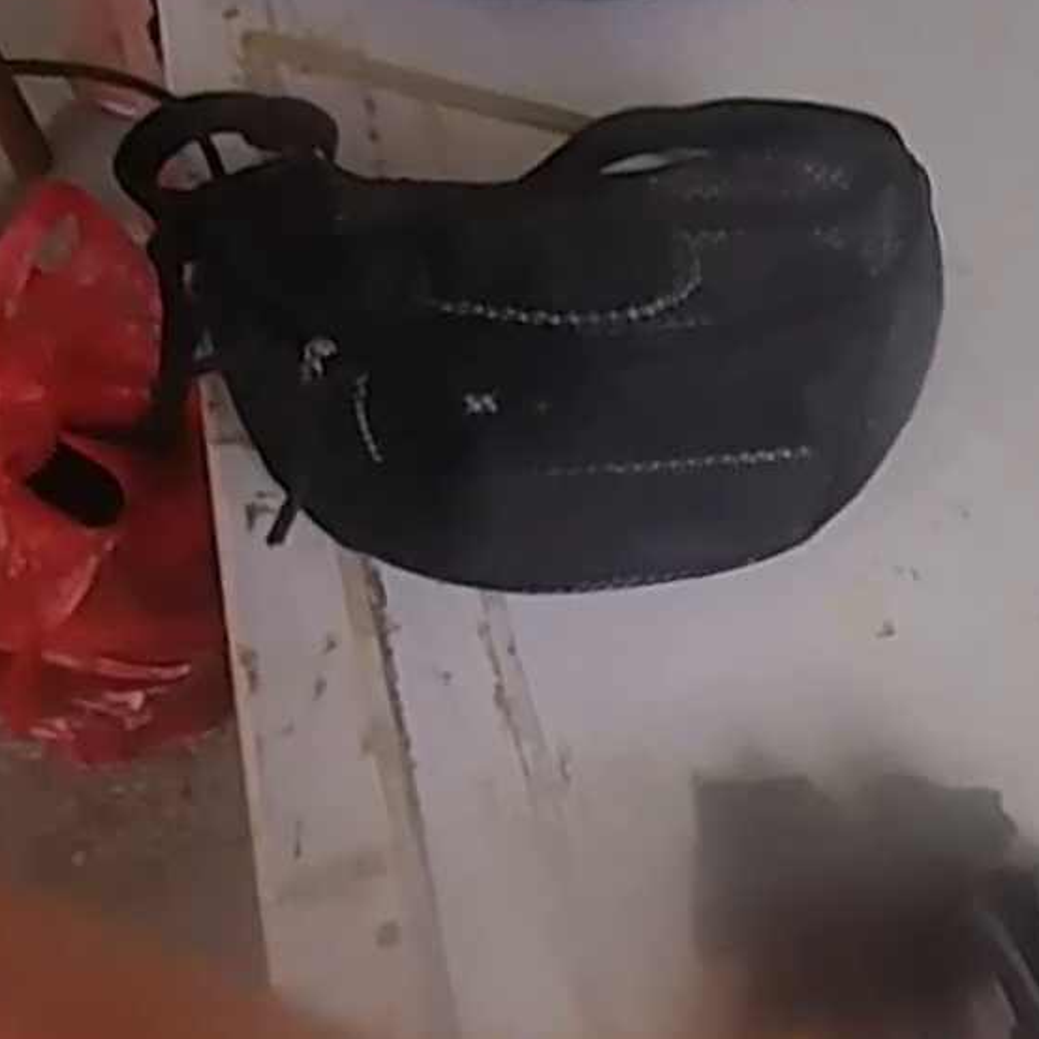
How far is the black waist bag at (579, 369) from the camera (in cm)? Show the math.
Opposite edges: (162, 339), (934, 354)
Real span ~ 28.1 cm
Span in the image = sqrt((934 - 162)**2 + (354 - 339)**2) = 772 px
Focal length ~ 1420 px
Distance from the camera = focal length * real span / span in the image = 1420 * 28.1 / 772 = 51.7 cm
